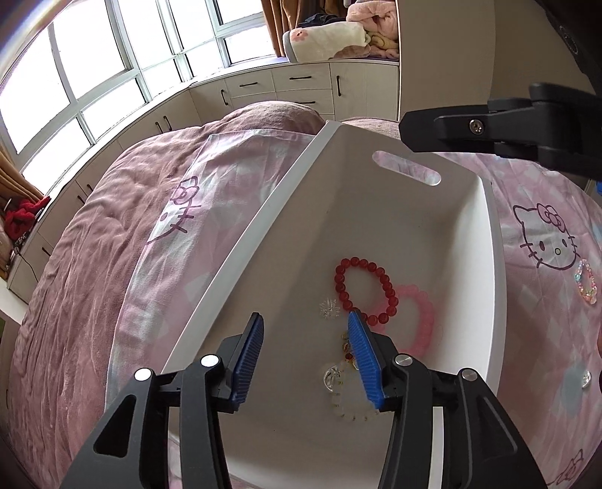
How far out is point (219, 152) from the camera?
12.89 inches

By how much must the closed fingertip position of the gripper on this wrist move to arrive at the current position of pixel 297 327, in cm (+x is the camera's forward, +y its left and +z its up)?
(7.7, 0.5, -2.8)

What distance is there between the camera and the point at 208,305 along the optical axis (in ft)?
0.38

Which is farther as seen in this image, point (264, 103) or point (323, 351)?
point (264, 103)

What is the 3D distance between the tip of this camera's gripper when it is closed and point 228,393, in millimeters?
71

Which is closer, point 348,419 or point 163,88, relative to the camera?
point 348,419

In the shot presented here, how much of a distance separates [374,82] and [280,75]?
0.55 metres

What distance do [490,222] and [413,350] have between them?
13.5cm

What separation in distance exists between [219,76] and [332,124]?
60.60 inches

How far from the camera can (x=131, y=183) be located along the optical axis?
0.46 m

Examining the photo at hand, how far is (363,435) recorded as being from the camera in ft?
0.50

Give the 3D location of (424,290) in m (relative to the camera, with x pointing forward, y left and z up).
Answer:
(0.217, -0.126, -0.032)

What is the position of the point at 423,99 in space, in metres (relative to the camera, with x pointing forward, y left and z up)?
(0.667, -0.479, 0.640)

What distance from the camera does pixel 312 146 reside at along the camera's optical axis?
183 mm

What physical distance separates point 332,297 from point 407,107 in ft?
3.03

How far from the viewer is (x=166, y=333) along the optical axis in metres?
0.19

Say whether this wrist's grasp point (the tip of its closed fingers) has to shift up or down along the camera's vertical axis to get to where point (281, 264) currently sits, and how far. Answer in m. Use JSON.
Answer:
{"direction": "up", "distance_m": 0.031}

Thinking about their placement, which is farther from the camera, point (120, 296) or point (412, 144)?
point (120, 296)

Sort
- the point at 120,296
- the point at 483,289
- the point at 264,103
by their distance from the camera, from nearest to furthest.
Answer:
the point at 483,289 → the point at 120,296 → the point at 264,103

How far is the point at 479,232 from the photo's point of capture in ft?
0.53

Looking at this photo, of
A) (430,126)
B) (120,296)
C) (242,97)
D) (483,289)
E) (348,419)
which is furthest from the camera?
(242,97)

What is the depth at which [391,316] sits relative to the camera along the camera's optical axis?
0.21 m

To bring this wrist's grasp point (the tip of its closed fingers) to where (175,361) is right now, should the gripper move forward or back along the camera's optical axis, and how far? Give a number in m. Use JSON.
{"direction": "back", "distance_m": 0.032}

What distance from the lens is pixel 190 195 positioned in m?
0.28

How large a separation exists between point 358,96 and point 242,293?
1332 millimetres

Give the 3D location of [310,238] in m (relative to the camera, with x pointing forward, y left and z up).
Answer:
(0.243, -0.007, 0.022)
